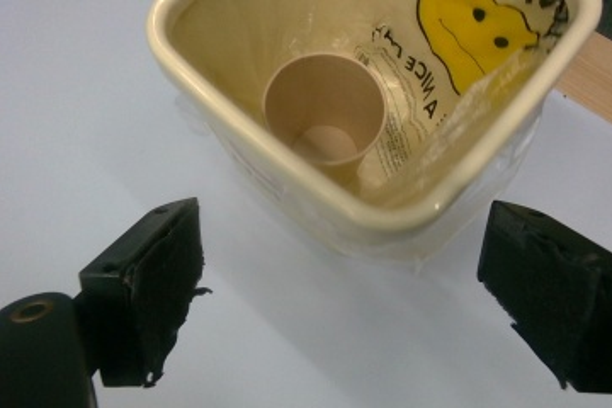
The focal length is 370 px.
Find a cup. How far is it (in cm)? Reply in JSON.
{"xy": [325, 109], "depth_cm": 27.2}
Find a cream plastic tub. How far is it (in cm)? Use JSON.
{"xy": [284, 160], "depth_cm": 14.1}
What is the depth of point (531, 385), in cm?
25.4
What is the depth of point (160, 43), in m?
0.158
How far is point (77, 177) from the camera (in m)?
0.298
